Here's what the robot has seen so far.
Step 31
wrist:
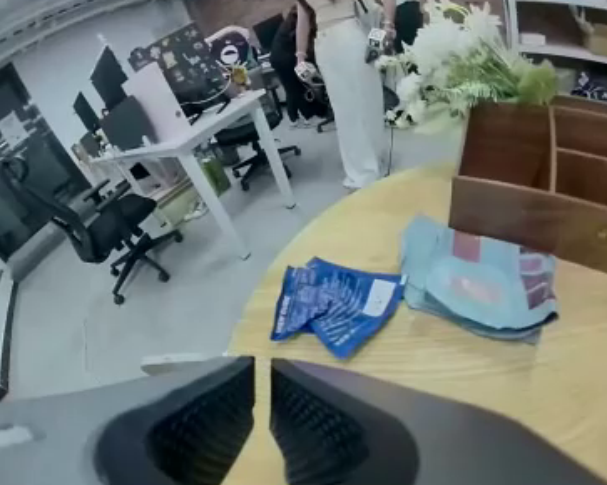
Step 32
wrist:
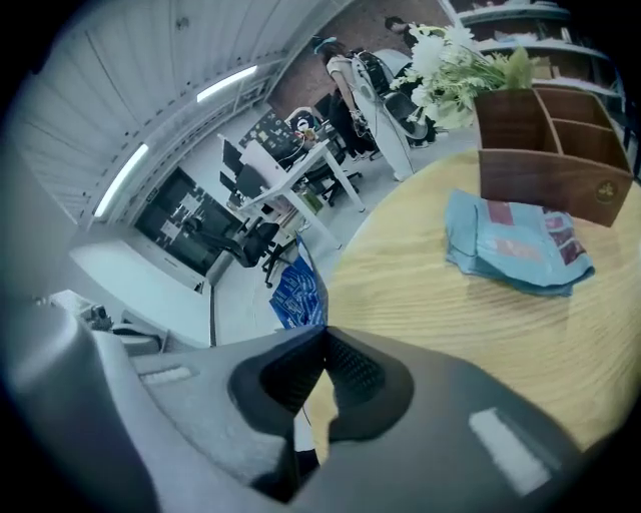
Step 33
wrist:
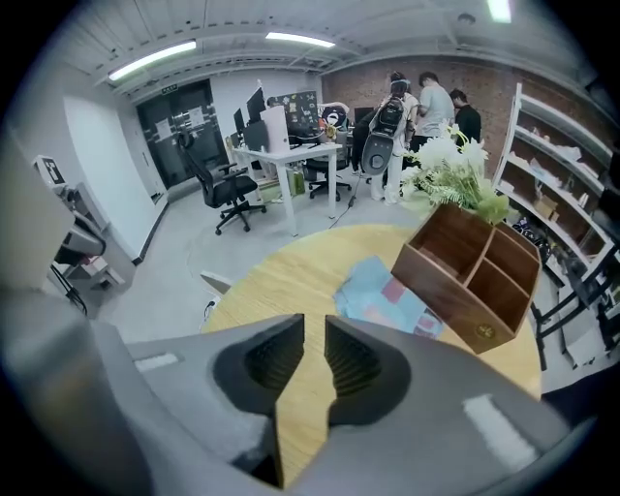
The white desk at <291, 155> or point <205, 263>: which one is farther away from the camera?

Point <205, 263>

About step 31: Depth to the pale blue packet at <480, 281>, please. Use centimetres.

Approximately 20.8 centimeters

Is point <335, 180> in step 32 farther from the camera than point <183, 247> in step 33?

Yes

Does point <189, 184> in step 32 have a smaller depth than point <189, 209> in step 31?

No

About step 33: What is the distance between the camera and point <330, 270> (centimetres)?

Approximately 25.1 centimeters

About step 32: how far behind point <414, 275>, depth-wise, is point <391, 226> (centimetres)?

Approximately 6.3 centimeters

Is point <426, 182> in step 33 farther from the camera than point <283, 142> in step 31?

No

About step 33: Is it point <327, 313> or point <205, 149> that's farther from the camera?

Point <205, 149>

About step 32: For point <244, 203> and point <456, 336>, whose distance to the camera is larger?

Point <244, 203>

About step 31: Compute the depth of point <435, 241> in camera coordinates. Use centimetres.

Approximately 25.9 centimeters

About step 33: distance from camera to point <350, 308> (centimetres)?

Approximately 17.1 centimeters

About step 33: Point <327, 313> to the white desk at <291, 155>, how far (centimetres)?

Approximately 105.0 centimeters

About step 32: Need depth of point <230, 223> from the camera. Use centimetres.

Approximately 376.1 centimeters

